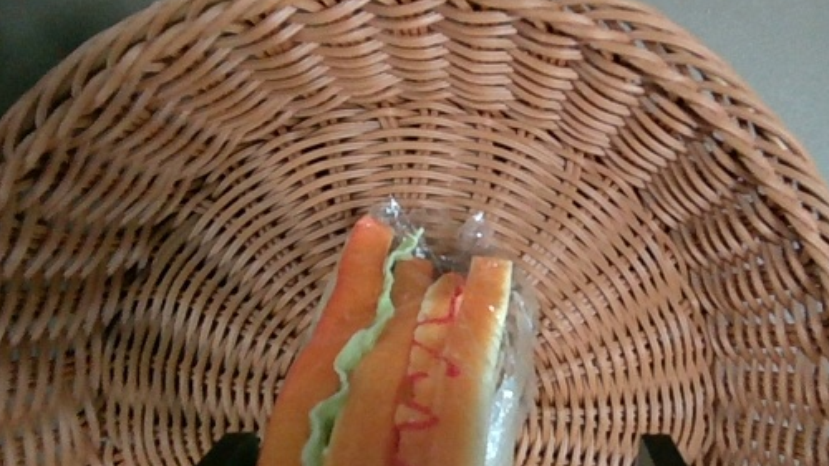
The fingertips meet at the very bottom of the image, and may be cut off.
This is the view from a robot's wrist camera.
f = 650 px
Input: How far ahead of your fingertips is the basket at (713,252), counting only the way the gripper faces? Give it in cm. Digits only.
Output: 6.1
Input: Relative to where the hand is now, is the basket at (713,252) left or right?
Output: right
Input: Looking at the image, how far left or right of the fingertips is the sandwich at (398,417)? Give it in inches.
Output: left: 0.4
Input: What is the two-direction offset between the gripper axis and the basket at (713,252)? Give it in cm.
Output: right: 8.4, up: 3.9
